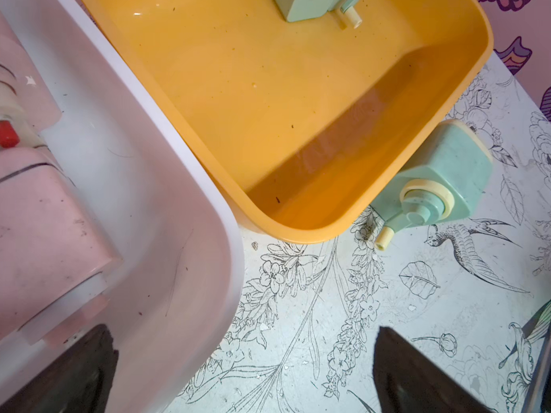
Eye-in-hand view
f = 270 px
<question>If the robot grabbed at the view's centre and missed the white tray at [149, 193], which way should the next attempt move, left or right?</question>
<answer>left</answer>
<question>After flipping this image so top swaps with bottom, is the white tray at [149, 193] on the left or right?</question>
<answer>left</answer>
